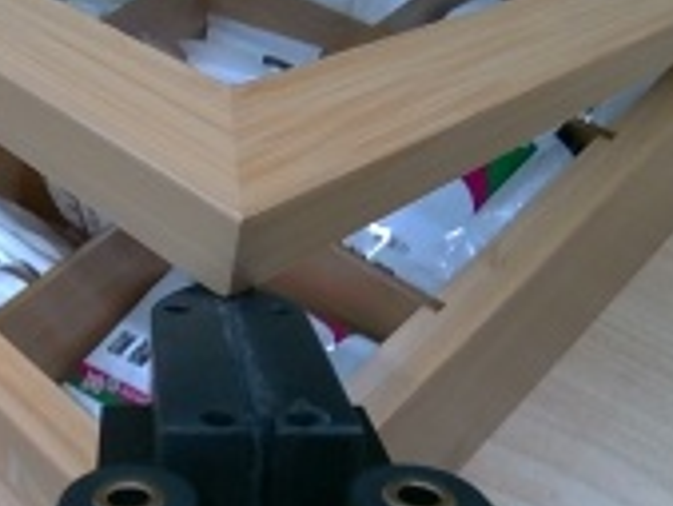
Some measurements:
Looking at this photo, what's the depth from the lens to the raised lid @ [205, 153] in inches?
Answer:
Approx. 4.1 inches.
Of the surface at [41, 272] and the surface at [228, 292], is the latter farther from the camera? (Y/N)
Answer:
N.
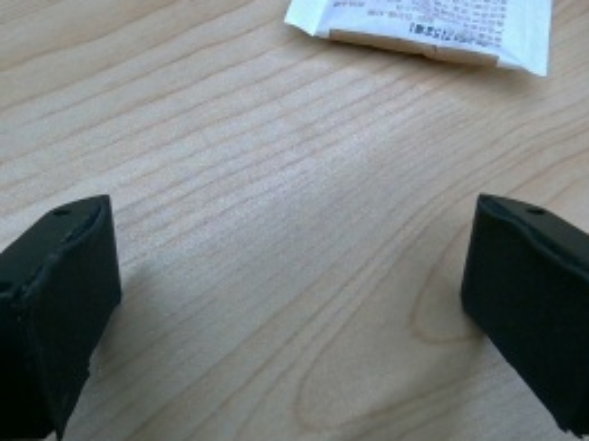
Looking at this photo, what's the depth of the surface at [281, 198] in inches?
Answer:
Approx. 4.4 inches.
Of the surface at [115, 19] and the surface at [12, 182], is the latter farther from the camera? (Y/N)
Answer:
N.
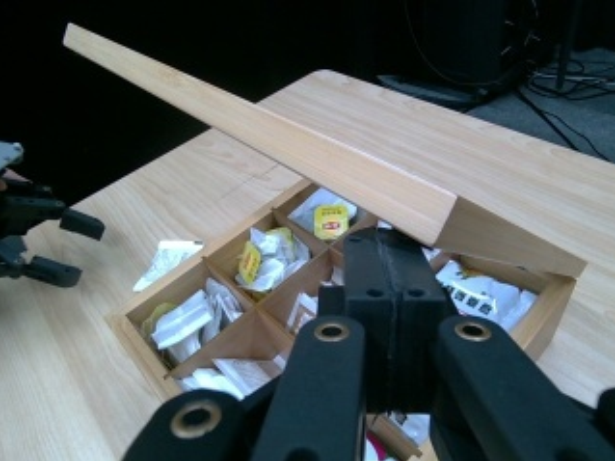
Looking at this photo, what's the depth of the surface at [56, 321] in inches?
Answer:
Approx. 16.5 inches.
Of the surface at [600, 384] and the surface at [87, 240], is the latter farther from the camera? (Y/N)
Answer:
Y.
